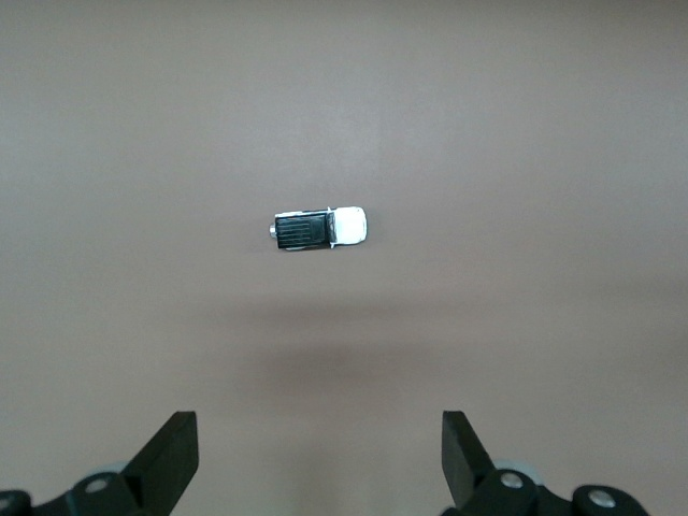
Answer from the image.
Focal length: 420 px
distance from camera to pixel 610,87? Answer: 57.4 cm
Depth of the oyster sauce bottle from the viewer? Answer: Can't see any oyster sauce bottle
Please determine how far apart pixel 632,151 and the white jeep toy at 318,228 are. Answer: 45.8 cm
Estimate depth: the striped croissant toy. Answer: Not in view
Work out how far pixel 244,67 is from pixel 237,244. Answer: 24.6 cm
